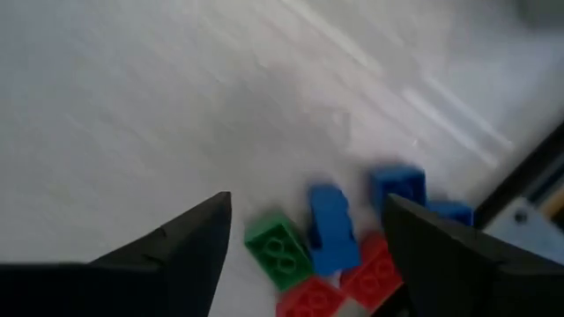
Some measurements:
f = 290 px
Direction to move the gripper sideways, away from the green block located at [278, 252]: right.
To line up with the gripper, the red block located at [374, 269] must be moved to the left in this image.
